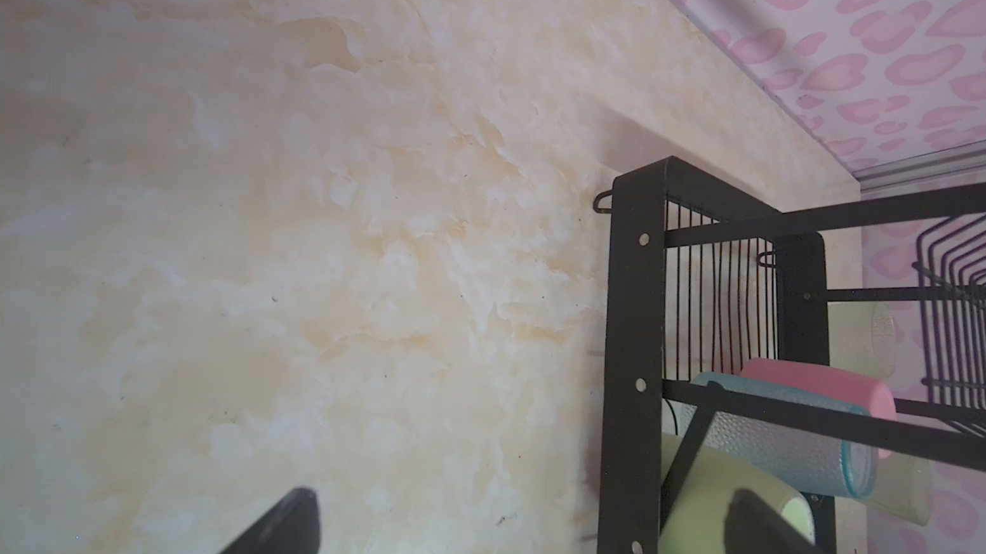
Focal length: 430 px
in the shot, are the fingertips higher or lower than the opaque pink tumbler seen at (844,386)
lower
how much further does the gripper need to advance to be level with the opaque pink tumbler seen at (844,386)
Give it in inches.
8.4 inches
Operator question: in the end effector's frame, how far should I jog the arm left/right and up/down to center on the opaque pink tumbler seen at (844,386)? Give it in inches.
11.0 inches to the right / 6.0 inches down
